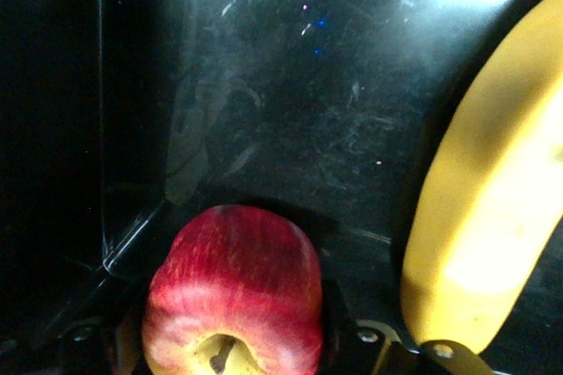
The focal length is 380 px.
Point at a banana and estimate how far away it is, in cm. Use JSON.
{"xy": [498, 190], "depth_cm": 11.4}
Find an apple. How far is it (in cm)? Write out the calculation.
Location: (232, 321)
Endpoints: (147, 300), (321, 300)
Apparent span = 321 - 147 = 174 px
Actual span: about 6.0 cm
Depth = focal length * actual span / apparent span = 380 * 6.0 / 174 = 13.1 cm
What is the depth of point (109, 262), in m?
0.202
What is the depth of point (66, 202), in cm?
16.3
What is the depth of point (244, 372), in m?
0.130
